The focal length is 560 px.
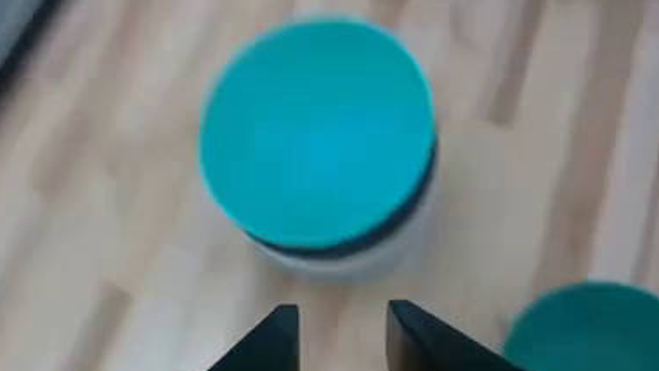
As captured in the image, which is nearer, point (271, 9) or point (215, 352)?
point (215, 352)

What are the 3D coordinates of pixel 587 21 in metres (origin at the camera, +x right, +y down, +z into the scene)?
(0.250, -0.159, 0.580)

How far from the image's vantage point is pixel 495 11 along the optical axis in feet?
1.928

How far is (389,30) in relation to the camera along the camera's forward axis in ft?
1.911

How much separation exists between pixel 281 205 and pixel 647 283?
0.324 metres

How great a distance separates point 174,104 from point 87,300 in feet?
0.674

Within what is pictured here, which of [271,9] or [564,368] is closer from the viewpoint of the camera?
[564,368]

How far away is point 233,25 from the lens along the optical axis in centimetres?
59.1

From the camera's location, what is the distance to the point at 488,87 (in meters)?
0.551

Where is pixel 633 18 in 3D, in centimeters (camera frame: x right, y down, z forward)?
(29.4, -16.1, 57.9)

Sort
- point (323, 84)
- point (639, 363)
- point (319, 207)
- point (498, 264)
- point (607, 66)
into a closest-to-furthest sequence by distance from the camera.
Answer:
point (319, 207) < point (323, 84) < point (639, 363) < point (498, 264) < point (607, 66)

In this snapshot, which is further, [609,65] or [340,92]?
[609,65]

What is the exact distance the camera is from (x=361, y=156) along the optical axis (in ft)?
1.119

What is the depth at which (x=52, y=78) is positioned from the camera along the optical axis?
56.9 cm

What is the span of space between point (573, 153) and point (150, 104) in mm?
399

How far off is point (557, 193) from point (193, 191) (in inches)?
12.73

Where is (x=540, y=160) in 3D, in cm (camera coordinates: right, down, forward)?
(18.7, -2.1, 51.8)

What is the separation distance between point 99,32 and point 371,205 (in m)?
0.415

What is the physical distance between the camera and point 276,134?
35.3cm

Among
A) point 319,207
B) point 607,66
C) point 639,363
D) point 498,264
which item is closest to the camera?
point 319,207

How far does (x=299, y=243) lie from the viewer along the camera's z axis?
32.4cm

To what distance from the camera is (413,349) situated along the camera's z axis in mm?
86

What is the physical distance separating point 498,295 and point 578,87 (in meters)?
0.219
